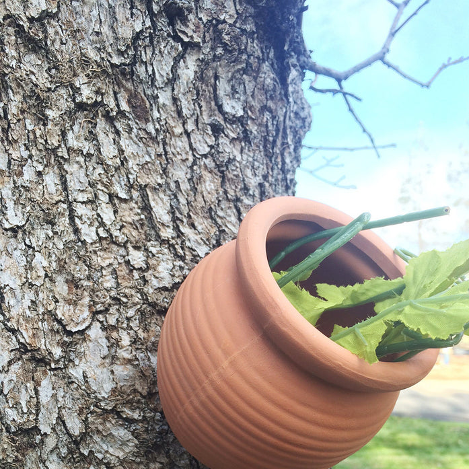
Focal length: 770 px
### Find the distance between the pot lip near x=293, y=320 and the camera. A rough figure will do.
About 36 centimetres.

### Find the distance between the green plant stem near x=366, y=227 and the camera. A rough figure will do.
About 40 centimetres.

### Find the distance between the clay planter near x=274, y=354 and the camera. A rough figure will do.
About 38 centimetres.

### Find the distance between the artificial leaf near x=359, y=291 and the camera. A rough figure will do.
About 38 centimetres.

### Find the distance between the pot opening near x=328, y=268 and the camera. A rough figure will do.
About 45 centimetres.

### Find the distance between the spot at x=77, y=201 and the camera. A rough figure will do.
About 47 centimetres.

